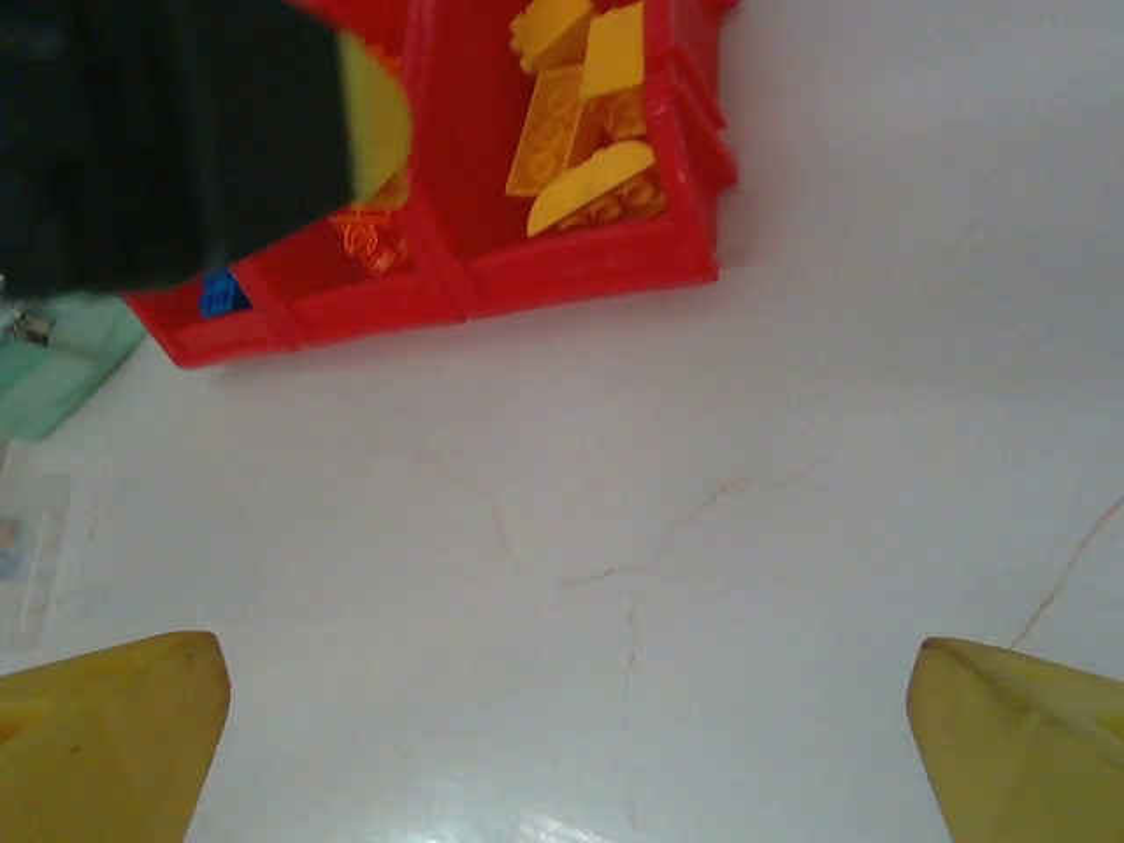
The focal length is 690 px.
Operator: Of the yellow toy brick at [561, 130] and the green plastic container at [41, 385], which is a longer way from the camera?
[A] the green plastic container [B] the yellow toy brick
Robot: [A]
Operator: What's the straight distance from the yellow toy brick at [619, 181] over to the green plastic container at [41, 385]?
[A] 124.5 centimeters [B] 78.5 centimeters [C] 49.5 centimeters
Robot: [C]
